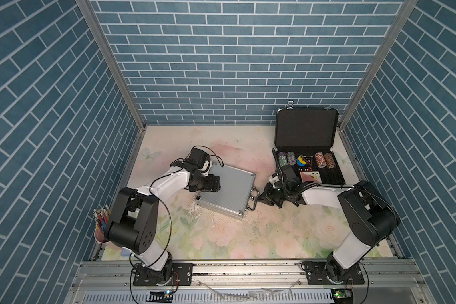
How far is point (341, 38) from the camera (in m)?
0.889
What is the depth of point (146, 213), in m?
0.457
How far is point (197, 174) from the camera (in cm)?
71.4
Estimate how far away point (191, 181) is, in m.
0.676
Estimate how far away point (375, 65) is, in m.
0.958
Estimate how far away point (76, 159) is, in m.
0.749
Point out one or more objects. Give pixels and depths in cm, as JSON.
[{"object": "brown blue chip stack", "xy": [330, 162], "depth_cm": 102.2}, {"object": "aluminium front rail", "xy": [90, 277], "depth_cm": 76.1}]
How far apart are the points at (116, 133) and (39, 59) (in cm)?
45.5
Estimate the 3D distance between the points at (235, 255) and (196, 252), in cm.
14.9
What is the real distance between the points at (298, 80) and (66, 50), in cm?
94.8
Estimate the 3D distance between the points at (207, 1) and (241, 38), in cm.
18.8
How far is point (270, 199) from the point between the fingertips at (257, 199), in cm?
10.2
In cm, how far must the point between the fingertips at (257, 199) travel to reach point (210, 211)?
21.0
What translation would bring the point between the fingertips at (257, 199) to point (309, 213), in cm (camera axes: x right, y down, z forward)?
22.3, 5.8, -2.0
